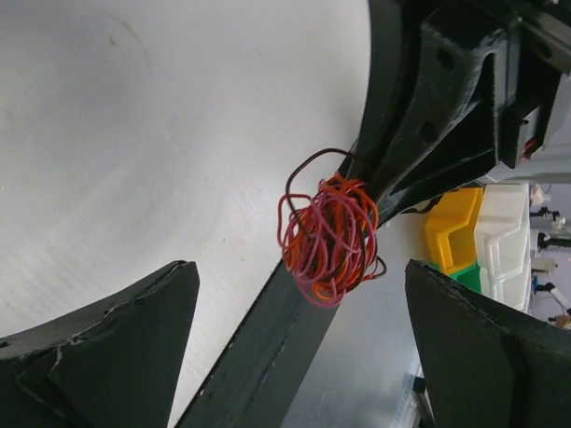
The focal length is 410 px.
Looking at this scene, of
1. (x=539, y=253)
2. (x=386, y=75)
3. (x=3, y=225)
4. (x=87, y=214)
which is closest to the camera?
(x=386, y=75)

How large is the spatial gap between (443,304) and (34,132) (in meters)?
0.218

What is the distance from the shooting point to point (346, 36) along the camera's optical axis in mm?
486

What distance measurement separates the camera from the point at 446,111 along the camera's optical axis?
13.9 cm

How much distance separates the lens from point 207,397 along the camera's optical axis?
12.92 inches

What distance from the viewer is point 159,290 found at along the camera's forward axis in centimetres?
11.1

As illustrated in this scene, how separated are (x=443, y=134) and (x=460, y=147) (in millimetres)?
37

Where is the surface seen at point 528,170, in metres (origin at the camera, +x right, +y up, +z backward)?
(0.267, 0.048, -0.429)

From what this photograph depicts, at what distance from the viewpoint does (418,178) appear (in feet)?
0.606

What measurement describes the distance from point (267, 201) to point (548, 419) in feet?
1.075

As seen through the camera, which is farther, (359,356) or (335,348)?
(359,356)

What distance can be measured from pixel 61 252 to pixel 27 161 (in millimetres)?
52

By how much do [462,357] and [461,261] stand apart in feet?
2.556

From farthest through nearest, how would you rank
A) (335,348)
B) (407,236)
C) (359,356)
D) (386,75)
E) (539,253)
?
1. (539,253)
2. (407,236)
3. (359,356)
4. (335,348)
5. (386,75)

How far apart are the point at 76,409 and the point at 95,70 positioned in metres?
0.221

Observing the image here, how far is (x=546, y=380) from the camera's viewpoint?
5.9 cm

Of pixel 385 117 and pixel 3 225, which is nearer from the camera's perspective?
pixel 385 117

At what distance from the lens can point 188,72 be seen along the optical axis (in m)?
0.297

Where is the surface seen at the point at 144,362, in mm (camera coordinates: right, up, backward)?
(-35, -37, -101)

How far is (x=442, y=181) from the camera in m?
0.197

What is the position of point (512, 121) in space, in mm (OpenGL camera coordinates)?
(87, 35, -150)

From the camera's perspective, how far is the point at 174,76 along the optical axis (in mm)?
288

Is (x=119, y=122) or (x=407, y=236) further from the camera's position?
(x=407, y=236)
